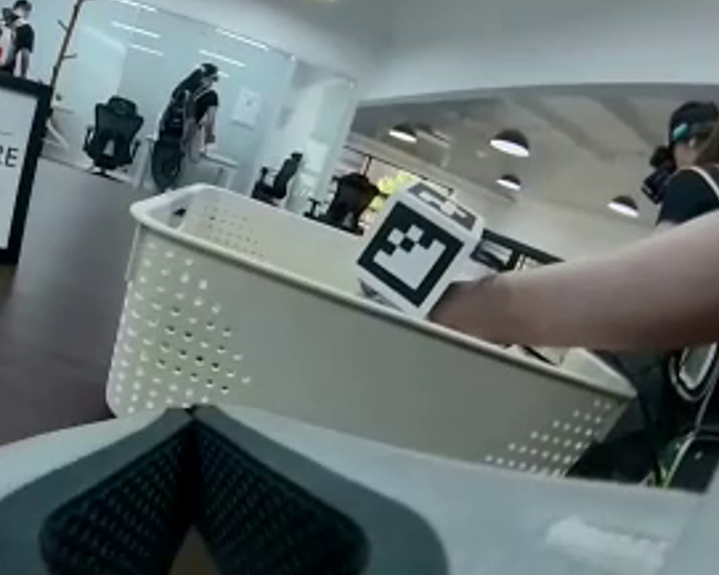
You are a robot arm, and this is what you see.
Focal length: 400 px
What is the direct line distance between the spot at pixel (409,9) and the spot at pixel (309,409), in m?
5.369 meters
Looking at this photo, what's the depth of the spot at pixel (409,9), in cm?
436.4 centimeters
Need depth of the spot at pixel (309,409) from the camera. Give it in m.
0.242 meters
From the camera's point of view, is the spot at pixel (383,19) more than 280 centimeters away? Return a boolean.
True
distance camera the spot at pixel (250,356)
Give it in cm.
22.4 centimeters
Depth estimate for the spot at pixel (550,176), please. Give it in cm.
518.4 centimeters
